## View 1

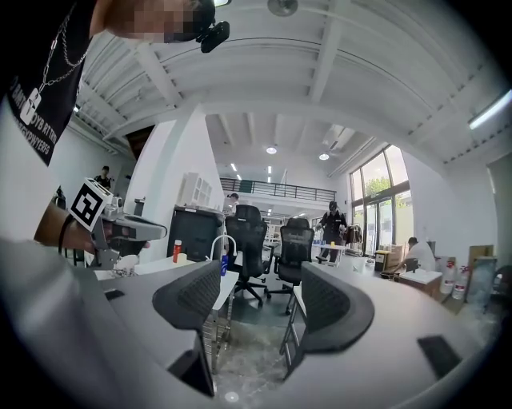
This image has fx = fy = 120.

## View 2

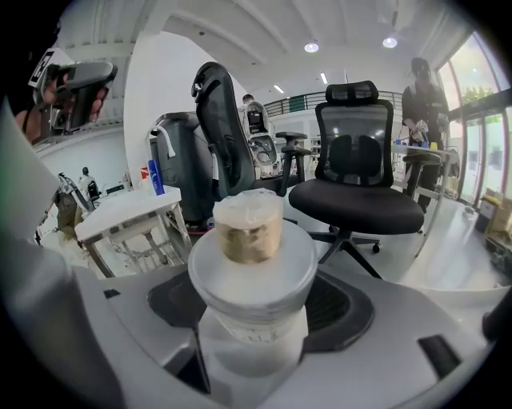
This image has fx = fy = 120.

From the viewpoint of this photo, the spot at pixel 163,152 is 2.8 feet away.
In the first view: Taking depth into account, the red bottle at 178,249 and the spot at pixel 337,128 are 21.2 feet apart.
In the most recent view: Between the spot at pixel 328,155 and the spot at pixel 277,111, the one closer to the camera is the spot at pixel 328,155.
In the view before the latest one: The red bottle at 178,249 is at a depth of 3.2 feet.
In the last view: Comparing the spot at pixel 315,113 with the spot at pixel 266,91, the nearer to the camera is the spot at pixel 315,113.
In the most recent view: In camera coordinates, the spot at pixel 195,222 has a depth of 3.3 feet.
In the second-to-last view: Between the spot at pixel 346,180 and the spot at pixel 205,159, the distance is 23.7 feet.
